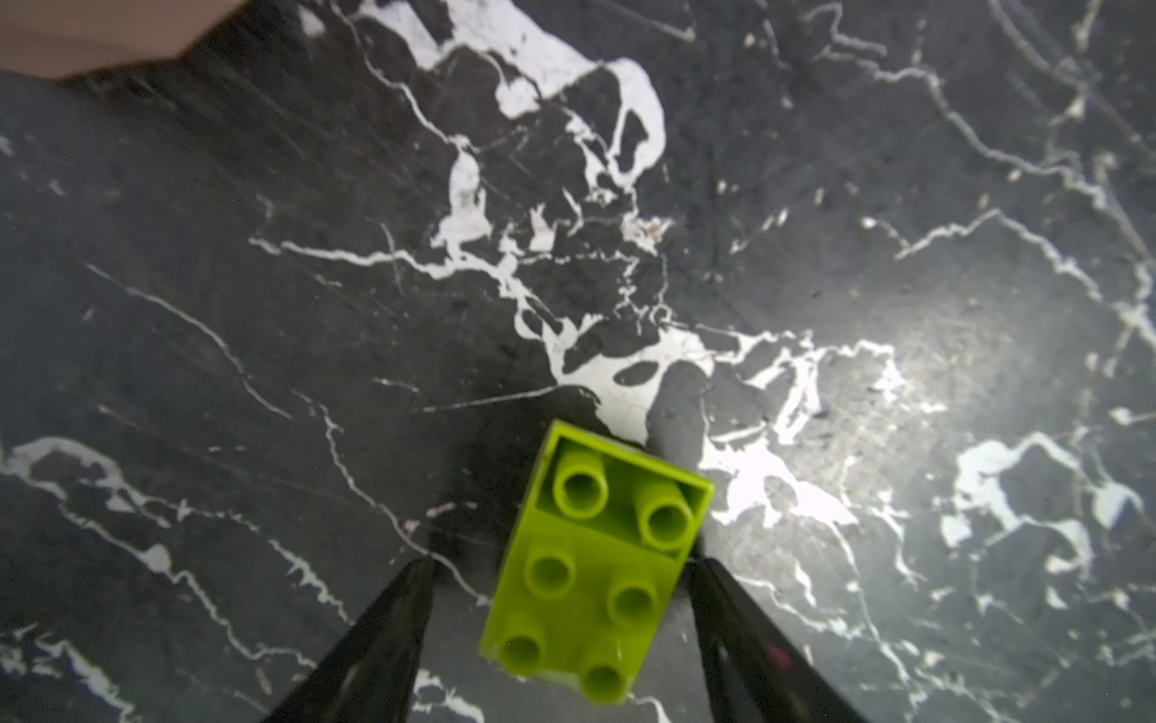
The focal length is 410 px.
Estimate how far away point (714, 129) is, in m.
0.08
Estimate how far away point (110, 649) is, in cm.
10.6
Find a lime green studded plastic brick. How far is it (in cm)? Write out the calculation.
Position in the image: (636, 528)
Edges: (512, 538), (670, 596)
Span in the image = √((670 − 512)² + (596 − 538)²) = 168 px
Actual span ≈ 3.1 cm
Distance from the camera = focal length × actual span / span in the image = 410 × 3.1 / 168 = 7.6 cm
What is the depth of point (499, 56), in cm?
8.2
